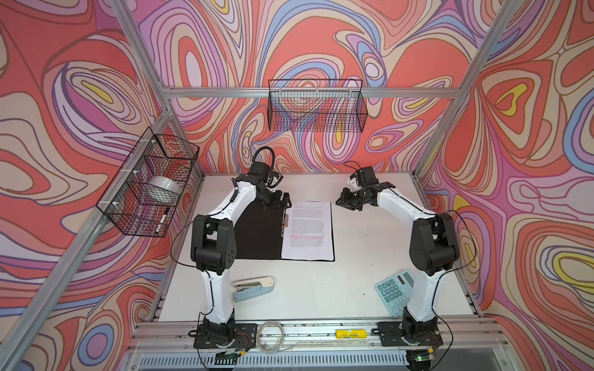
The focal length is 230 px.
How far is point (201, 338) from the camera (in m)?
0.74
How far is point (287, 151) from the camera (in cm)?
117.9
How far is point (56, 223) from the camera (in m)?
0.53
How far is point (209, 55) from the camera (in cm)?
83.7
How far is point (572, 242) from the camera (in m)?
0.56
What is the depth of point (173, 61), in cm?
84.6
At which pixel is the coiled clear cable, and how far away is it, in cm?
(278, 347), 71.5 cm
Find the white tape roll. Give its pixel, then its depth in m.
(165, 182), 0.754 m
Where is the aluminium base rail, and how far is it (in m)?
(466, 334), 0.764 m
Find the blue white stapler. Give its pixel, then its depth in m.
(251, 287), 0.823 m
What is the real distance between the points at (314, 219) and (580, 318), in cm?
80.9
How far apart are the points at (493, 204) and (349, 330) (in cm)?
65.2
